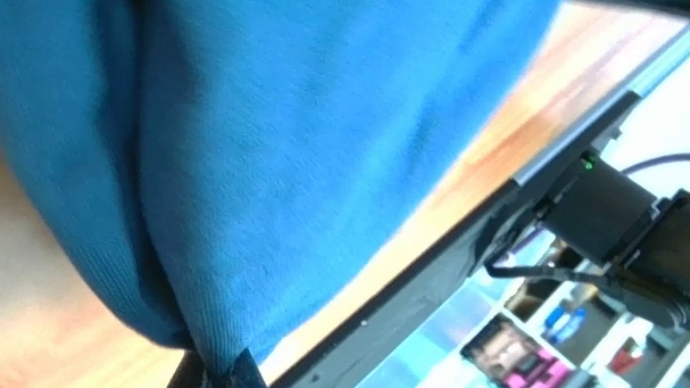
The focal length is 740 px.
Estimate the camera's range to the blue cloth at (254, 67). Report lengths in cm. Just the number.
12.1
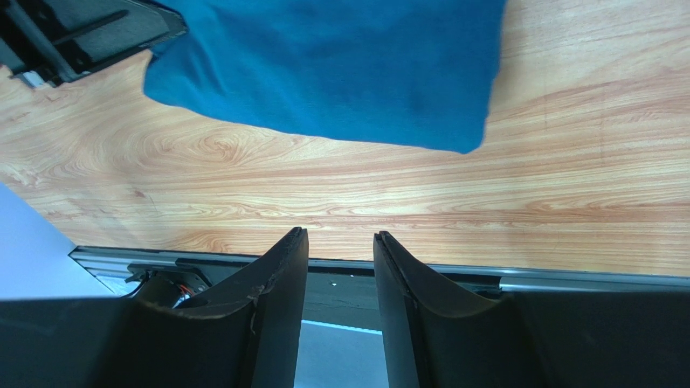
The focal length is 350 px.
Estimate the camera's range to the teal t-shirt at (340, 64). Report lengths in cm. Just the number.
23.3
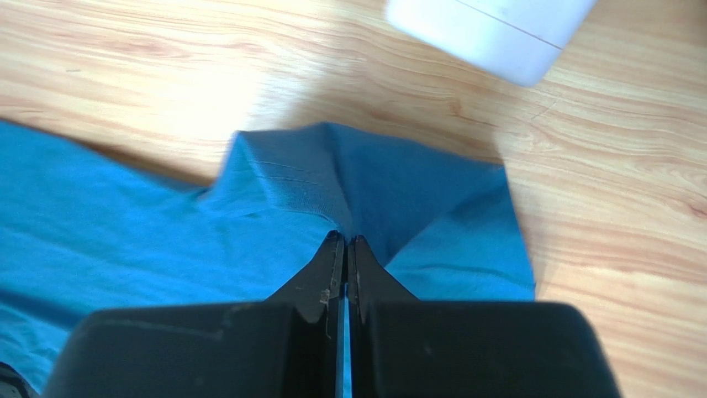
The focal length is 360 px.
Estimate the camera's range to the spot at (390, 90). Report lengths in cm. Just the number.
18.1
